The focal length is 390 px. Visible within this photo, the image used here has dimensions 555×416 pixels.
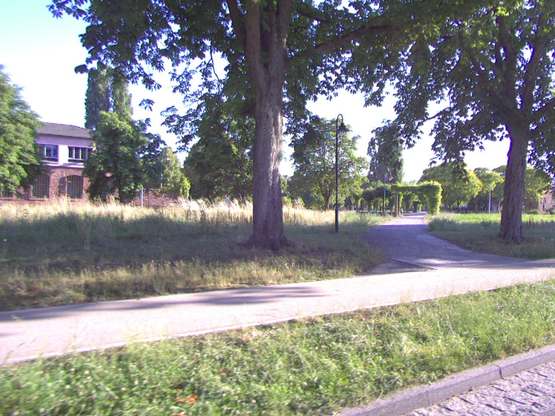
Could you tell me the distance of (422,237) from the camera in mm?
14584

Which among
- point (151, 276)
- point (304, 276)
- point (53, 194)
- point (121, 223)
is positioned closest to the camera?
point (151, 276)

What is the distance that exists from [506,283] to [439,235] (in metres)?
7.81

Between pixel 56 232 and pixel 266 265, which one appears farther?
pixel 56 232

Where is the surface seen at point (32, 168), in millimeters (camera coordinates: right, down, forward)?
(-17435, -2686, 27788)

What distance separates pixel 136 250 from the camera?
9785 millimetres

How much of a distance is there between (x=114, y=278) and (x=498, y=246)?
11337 millimetres

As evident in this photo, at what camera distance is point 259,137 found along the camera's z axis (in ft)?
28.6

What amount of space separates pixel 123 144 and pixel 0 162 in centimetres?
775

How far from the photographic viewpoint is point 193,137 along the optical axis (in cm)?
1173

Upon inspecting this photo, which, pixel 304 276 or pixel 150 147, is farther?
pixel 150 147

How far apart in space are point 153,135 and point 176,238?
22.9 metres

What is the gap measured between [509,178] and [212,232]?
10691mm

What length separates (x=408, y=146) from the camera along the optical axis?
15832 mm

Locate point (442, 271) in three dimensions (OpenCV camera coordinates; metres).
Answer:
(3.64, 1.33, 8.40)

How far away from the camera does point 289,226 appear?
56.8 ft

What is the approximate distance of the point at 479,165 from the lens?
62.5 m

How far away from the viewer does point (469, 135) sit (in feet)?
51.7

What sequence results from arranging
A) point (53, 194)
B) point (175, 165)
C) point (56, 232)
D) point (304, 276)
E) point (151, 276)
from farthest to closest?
point (175, 165) > point (53, 194) > point (56, 232) > point (304, 276) > point (151, 276)

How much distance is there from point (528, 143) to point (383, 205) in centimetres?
5321

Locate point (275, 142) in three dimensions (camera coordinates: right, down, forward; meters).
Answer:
(-0.04, -1.46, 8.92)

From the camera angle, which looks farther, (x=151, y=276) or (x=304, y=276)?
(x=304, y=276)

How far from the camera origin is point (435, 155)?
1802cm
